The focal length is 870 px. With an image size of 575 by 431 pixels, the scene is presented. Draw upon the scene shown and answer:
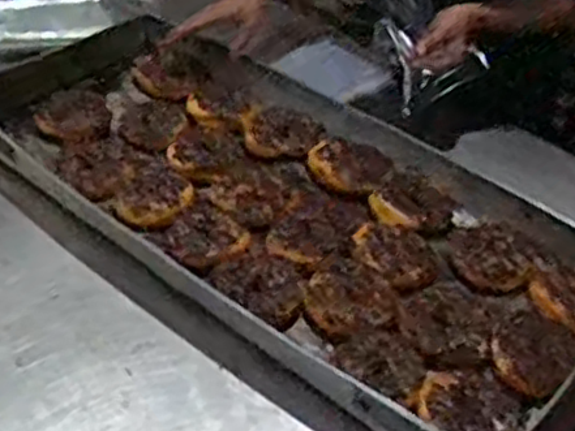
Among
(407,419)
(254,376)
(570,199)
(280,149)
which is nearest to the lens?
(407,419)

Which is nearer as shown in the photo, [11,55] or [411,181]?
[411,181]

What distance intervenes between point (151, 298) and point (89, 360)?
98mm

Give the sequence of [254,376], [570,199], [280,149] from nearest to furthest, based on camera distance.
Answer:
[254,376] < [280,149] < [570,199]

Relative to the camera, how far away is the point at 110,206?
3.288ft

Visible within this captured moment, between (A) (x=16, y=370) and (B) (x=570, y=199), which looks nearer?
(A) (x=16, y=370)

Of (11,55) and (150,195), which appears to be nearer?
(150,195)

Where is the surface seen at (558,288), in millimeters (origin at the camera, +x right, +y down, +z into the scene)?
(292, 78, 956)

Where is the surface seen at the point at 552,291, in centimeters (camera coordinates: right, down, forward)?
(28.5, 8.1, 95.5)

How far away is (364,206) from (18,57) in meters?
0.56

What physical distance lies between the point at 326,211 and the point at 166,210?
191mm

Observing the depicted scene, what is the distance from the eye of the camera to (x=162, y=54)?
51.33 inches

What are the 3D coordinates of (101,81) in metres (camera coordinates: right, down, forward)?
(-0.264, -0.190, 1.215)

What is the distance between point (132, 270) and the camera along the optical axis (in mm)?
964

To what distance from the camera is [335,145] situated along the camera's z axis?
3.723 ft

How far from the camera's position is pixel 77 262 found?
978 mm

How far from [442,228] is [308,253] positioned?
0.19 m

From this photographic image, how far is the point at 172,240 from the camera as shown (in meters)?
0.97

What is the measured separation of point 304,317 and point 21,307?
11.81 inches

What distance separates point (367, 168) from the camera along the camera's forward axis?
1105mm

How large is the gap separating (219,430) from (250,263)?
0.633 ft

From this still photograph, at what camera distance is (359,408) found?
2.684 ft

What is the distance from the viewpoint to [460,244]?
1028 millimetres
